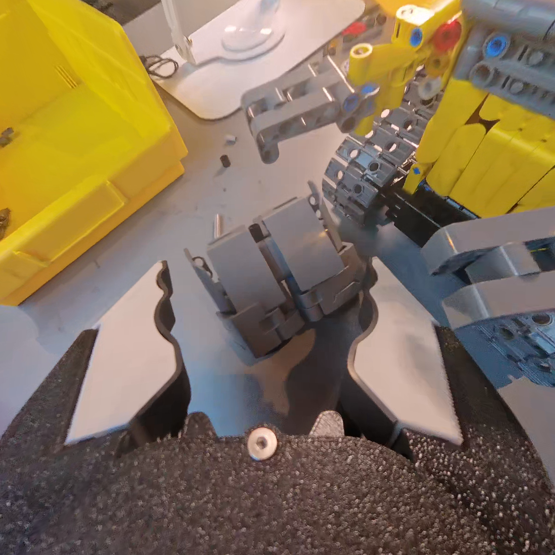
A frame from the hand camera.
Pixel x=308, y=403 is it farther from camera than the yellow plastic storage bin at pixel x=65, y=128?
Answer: No.
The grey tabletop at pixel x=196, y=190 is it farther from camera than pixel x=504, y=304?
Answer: Yes.
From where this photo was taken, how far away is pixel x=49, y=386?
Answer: 6.4 cm from the camera.
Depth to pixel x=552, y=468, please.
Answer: Estimated at 11.8 cm.
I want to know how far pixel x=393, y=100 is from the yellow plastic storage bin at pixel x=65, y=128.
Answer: They're about 37.2 cm apart.
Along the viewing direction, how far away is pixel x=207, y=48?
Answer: 30.7 cm.
